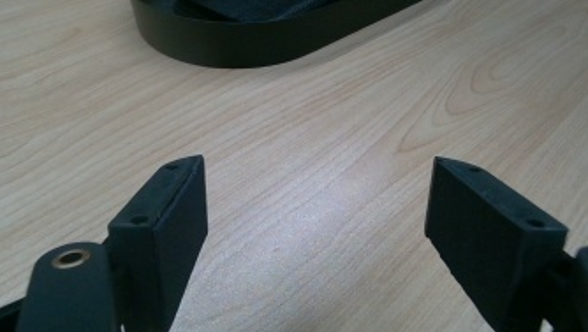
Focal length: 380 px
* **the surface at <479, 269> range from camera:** 3.2 inches
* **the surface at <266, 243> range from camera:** 6.2 inches
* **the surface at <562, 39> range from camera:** 11.0 inches
